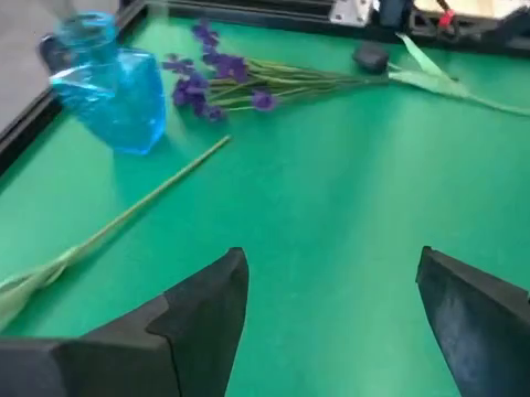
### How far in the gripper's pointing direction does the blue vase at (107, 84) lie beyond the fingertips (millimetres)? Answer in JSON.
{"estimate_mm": 217}

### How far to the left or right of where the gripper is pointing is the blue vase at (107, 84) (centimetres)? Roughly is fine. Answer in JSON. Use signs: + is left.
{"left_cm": 18}

